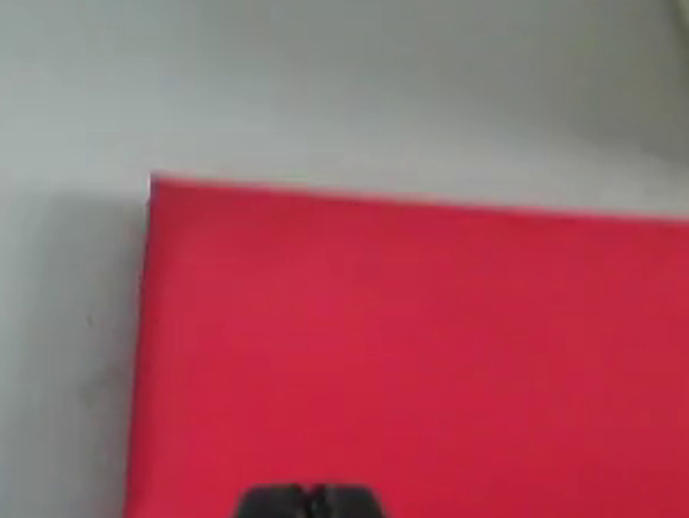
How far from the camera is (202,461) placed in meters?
0.323

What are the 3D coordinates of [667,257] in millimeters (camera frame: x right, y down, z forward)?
(108, 0, 386)

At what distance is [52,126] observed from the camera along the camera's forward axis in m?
0.397

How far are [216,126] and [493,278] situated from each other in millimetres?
116

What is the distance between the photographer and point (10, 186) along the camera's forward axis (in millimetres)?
379

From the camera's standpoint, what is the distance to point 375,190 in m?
0.404

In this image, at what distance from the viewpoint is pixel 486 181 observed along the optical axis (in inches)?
16.37

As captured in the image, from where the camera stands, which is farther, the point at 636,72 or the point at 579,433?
the point at 636,72

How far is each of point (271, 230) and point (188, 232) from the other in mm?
27

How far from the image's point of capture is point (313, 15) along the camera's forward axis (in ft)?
1.482

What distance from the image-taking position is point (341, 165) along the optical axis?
40.8 cm

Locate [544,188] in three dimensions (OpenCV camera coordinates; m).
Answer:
(0.073, -0.026, 0.418)

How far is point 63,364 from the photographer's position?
1.126ft

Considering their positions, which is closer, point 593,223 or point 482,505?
point 482,505

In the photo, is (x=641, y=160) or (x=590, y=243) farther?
(x=641, y=160)

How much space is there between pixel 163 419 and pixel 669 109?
9.59 inches

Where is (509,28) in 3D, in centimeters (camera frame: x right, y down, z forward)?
(6.7, -9.3, 46.6)

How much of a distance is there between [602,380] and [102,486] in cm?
15.7

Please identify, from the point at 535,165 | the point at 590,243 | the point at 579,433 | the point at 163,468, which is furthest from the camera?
the point at 535,165

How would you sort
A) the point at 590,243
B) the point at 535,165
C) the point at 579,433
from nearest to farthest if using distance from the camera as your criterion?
the point at 579,433 → the point at 590,243 → the point at 535,165

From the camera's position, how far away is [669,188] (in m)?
0.428

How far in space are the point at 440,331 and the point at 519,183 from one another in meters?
0.084

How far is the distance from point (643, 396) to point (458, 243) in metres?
0.075
